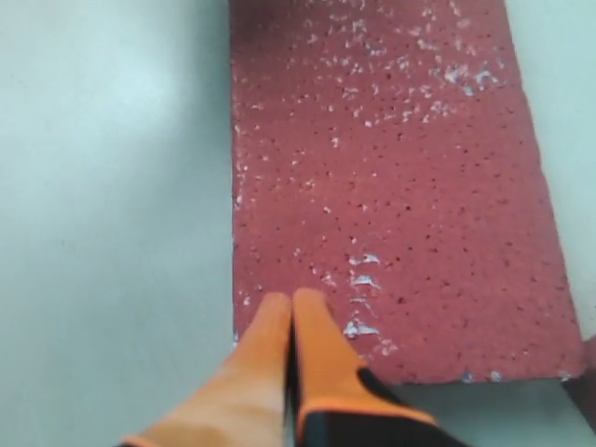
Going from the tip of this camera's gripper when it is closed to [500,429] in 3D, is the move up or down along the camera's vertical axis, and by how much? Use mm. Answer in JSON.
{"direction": "down", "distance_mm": 60}

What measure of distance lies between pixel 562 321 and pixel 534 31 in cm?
16.0

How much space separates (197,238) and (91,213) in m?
0.056

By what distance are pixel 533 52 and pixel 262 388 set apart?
23.5 centimetres

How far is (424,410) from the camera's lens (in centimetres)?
19.1

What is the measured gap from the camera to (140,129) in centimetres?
24.3

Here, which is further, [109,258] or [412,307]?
[109,258]

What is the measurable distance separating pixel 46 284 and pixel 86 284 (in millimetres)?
20

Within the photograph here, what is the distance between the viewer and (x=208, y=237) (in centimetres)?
22.1

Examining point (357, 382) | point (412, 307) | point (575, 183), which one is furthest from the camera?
point (575, 183)

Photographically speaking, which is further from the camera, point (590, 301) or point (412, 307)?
point (590, 301)

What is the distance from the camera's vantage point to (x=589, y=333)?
0.638 feet

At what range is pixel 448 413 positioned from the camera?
0.627 ft

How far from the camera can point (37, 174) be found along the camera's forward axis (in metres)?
0.238

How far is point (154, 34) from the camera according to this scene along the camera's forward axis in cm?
26.2

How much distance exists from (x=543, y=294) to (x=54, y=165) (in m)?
0.231

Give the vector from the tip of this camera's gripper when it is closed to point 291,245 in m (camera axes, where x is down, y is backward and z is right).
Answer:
(-0.017, -0.050, -0.002)

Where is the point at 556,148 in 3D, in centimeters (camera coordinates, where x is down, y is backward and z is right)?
(-2.7, -22.1, 12.4)

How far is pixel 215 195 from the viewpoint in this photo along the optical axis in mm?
228

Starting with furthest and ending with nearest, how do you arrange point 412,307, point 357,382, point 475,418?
point 475,418, point 412,307, point 357,382

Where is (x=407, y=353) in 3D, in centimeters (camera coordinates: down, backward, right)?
(5.0, -15.6, 3.7)

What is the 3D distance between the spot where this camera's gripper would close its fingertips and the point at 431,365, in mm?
61

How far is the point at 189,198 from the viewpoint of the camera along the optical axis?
0.748 feet

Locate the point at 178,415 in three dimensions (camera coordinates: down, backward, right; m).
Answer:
(0.030, -0.066, -0.017)

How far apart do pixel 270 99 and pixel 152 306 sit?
10.9cm

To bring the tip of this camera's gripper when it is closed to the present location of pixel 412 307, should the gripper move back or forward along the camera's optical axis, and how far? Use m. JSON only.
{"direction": "forward", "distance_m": 0.041}
